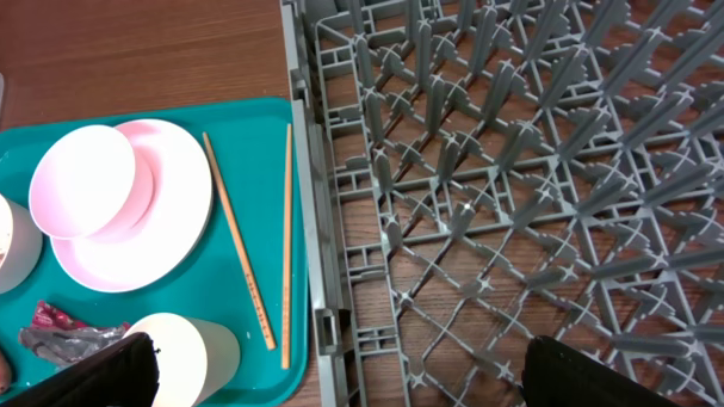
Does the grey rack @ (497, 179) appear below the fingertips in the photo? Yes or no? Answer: No.
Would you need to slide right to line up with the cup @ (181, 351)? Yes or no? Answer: no
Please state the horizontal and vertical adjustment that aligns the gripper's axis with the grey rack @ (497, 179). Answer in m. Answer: Move the gripper 0.142 metres right and 0.046 metres down.
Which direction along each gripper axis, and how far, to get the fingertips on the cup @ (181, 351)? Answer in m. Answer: Measured from the fingertips in the gripper's own frame, the cup @ (181, 351) lies 0.113 metres left, 0.134 metres down and 0.137 metres forward.
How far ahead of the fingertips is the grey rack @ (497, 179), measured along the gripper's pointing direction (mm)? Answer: 259 millimetres along the approach axis.
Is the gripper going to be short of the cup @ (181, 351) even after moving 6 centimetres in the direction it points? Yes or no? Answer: yes
